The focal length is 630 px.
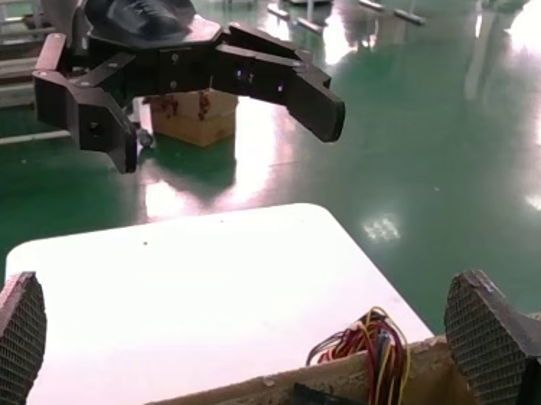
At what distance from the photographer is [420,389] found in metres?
0.45

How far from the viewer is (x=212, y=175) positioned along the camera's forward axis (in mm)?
2685

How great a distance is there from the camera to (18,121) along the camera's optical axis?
3106 mm

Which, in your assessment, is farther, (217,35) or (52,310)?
(52,310)

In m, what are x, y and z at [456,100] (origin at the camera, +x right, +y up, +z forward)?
(0.945, 0.519, 3.417)

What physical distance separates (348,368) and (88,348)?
456mm

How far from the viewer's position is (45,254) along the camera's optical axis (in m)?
0.97

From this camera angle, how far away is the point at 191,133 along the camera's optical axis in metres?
2.97

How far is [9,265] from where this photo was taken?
3.137 ft

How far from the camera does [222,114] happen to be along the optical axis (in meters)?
2.99

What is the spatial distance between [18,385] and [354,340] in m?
0.35

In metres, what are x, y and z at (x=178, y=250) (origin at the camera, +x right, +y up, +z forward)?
(-0.148, -0.076, 0.990)

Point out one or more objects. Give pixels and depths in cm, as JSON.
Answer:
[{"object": "white table", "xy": [192, 291], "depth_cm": 88.7}]

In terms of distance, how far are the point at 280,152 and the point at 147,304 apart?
2.07 meters

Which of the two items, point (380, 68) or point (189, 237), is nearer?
point (189, 237)

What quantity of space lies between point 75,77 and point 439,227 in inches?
83.70

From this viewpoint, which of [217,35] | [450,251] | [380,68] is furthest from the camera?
[380,68]

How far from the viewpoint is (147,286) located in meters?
0.90
